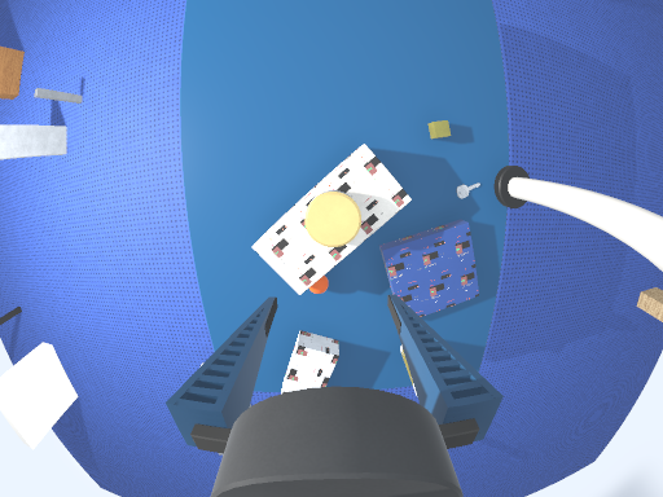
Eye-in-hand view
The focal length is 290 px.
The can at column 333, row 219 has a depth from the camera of 16.8 inches.
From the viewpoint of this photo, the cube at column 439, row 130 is 18.4 inches away.
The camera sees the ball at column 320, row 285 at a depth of 21.1 inches.
